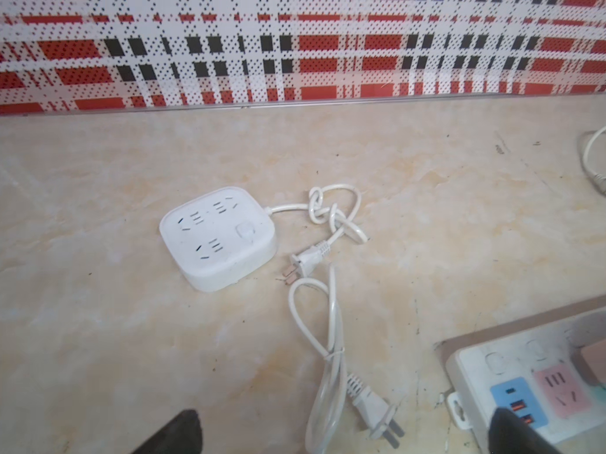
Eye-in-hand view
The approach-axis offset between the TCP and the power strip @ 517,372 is 0.115m.
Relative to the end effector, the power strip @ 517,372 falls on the right.
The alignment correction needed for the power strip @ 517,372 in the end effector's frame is 0.144m to the right and 0.099m down.
